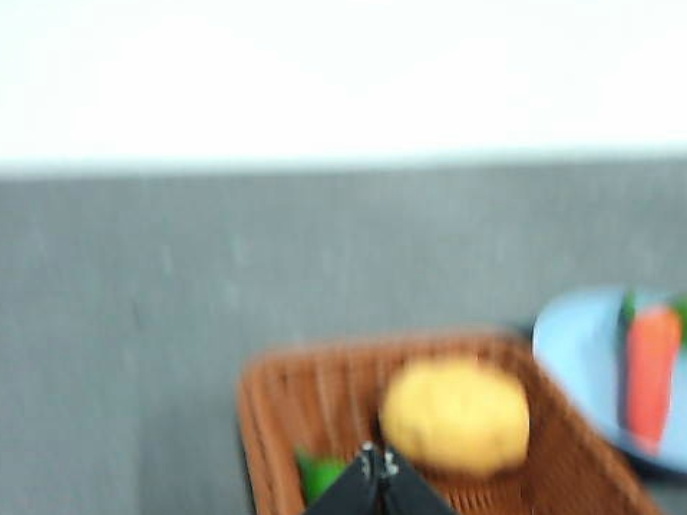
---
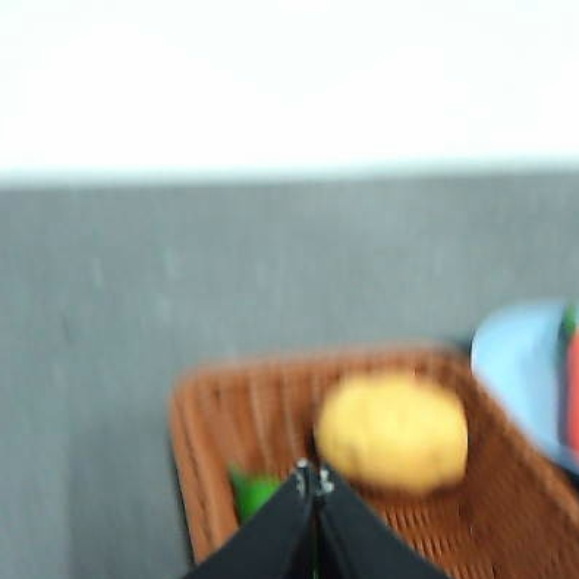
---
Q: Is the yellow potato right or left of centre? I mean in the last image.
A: right
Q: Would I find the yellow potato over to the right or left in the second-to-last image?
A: right
